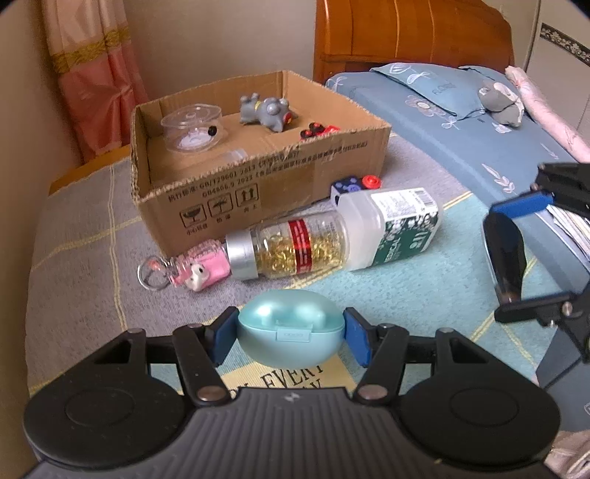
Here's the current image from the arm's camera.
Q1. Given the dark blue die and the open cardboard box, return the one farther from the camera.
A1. the dark blue die

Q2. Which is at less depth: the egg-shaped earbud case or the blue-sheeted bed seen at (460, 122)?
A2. the egg-shaped earbud case

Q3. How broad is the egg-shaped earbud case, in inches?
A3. approximately 2.1 inches

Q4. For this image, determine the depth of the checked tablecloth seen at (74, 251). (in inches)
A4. approximately 9.2 inches

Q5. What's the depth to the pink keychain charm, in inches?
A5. approximately 8.0 inches

